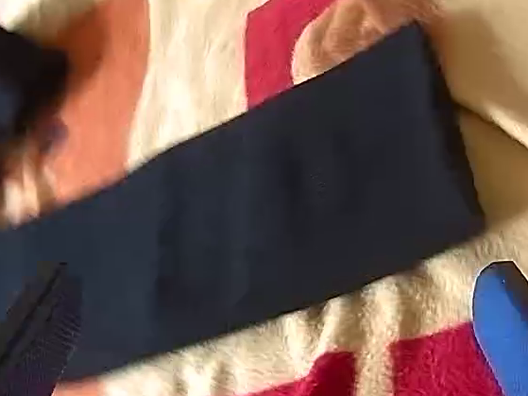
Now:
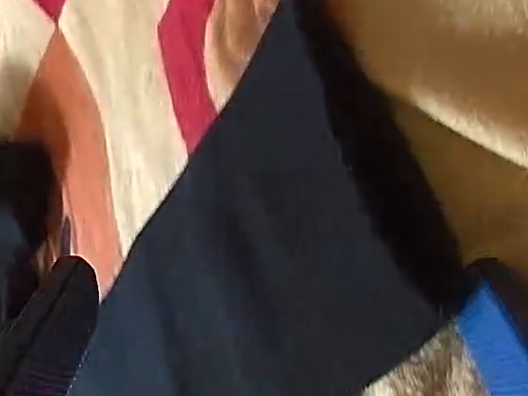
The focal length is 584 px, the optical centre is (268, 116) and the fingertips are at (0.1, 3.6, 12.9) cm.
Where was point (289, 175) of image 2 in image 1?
[363, 129]
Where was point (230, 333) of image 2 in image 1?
[246, 236]
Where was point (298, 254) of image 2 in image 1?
[348, 183]
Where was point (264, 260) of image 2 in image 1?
[315, 187]
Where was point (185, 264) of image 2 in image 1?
[221, 179]
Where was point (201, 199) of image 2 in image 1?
[262, 132]
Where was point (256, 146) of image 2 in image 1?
[339, 106]
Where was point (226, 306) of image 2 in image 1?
[251, 212]
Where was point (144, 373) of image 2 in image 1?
[118, 256]
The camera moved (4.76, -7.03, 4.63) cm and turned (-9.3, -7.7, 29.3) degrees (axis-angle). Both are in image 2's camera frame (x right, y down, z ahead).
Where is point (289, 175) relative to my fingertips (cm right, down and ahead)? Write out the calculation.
Same point in image 1: (363, 129)
Lens distortion: small
Corrected for the turn = (363, 129) rotated by (9.3, 7.7, -29.3) degrees = (414, -35)
Shift in y = -35 − 175 = -210 px
Pixels from centre = -35 − 116 = -151 px
Depth = (focal length × move down − pixels from centre × move ahead) / shift = (584 × (-7.03) − (-151) × 4.63) / (-210) = (-4105.52 − (-699.13)) / (-210) = -3406.39 / (-210) = 16.2 cm
Right of the camera = (x − centre x) × depth / focal length = (289 − 268) × 16.2 / 584 = 0.6 cm
Down from the camera = (y − centre y) × depth / focal length = (175 − 116) × 16.2 / 584 = 1.6 cm
Offset = (right, down, depth) − fingertips = (0.6, 1.6, 16.2) − (0.1, 3.6, 12.9) = (0.5, -2.0, 3.3) cm
Would the fingertips close on that exact spot? no
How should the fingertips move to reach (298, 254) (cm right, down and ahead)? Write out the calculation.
Same point in image 1: (348, 183)
Lens distortion: small
Corrected for the turn = (348, 183) rotated by (9.3, 7.7, -29.3) degrees = (426, 23)
Shift in y = 23 − 254 = -231 px
Pixels from centre = 23 − 116 = -93 px
Depth = (focal length × move down − pixels from centre × move ahead) / shift = (584 × (-7.03) − (-93) × 4.63) / (-231) = (-4105.52 − (-430.59)) / (-231) = -3674.93 / (-231) = 15.9 cm
Right of the camera = (x − centre x) × depth / focal length = (298 − 268) × 15.9 / 584 = 0.8 cm
Down from the camera = (y − centre y) × depth / focal length = (254 − 116) × 15.9 / 584 = 3.8 cm
Offset = (right, down, depth) − fingertips = (0.8, 3.8, 15.9) − (0.1, 3.6, 12.9) = (0.7, 0.2, 3.0) cm
Would the fingertips close on that exact spot? no
